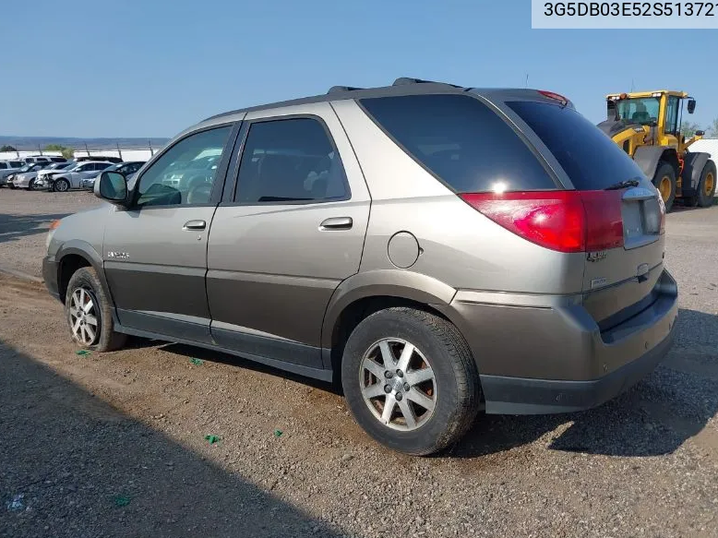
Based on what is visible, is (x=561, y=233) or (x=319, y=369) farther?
(x=319, y=369)

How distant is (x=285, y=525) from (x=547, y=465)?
1401mm

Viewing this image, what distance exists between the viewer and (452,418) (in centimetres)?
323

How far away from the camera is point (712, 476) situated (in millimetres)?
3249

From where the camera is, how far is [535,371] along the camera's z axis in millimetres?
3055

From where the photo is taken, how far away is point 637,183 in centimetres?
353

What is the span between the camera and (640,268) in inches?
136

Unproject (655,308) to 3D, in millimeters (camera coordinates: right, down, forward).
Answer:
(1636, 219, 3631)

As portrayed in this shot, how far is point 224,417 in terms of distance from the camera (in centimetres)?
409

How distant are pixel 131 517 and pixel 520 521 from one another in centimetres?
175

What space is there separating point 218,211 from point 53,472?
1.81 meters

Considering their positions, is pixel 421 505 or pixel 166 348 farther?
pixel 166 348

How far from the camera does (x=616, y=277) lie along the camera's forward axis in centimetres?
321

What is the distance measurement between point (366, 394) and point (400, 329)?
46cm

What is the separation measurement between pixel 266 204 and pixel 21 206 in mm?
23289

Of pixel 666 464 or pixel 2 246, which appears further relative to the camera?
pixel 2 246

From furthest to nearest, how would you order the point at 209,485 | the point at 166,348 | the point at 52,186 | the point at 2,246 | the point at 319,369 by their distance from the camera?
the point at 52,186 → the point at 2,246 → the point at 166,348 → the point at 319,369 → the point at 209,485

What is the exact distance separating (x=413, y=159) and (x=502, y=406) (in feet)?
4.35

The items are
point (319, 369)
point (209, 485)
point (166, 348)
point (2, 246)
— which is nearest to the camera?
point (209, 485)

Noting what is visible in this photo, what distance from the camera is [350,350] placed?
3608 mm

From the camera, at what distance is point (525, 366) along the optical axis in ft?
10.1

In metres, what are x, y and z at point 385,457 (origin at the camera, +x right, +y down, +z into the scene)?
(0.14, 1.01, 3.53)

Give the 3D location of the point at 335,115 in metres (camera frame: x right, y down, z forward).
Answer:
(-0.14, -0.89, 3.83)
